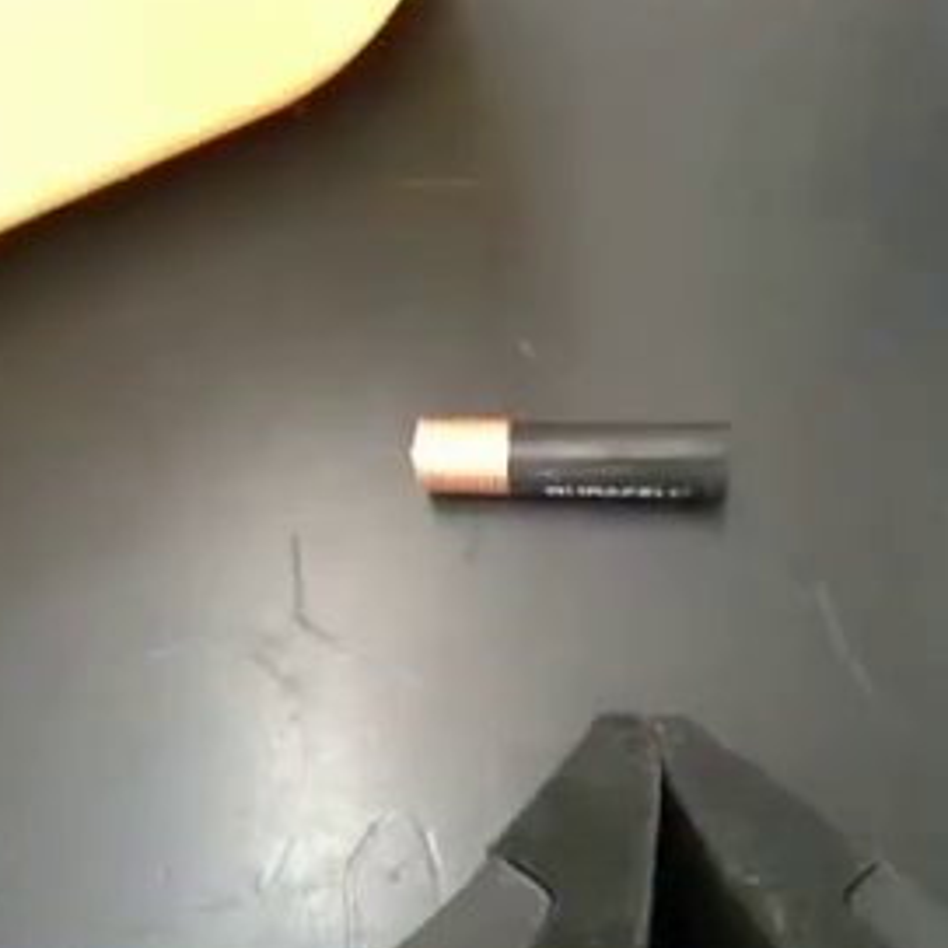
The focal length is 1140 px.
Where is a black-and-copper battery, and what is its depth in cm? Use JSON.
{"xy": [477, 456], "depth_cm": 16.1}
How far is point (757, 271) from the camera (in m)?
0.178
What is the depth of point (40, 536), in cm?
17.5
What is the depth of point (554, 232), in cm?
18.3
